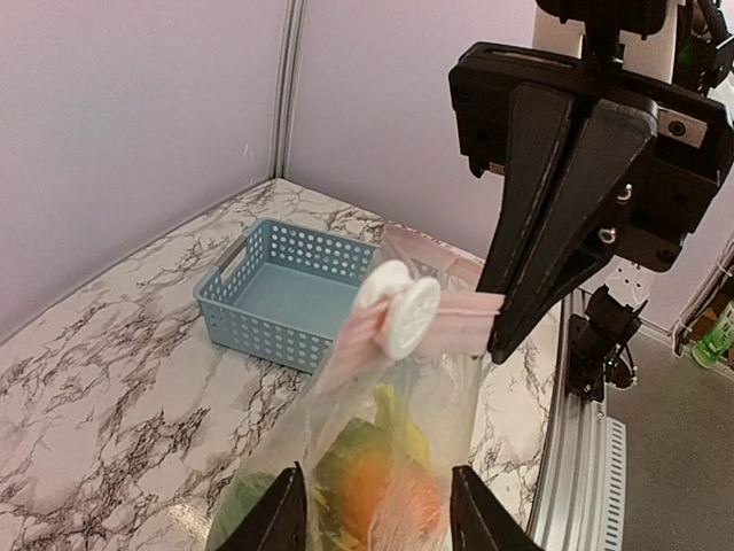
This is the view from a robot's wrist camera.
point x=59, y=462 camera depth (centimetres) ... 29
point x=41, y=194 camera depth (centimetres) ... 40
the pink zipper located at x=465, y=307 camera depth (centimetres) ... 9
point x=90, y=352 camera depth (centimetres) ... 41
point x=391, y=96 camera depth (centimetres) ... 73
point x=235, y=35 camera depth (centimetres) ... 60
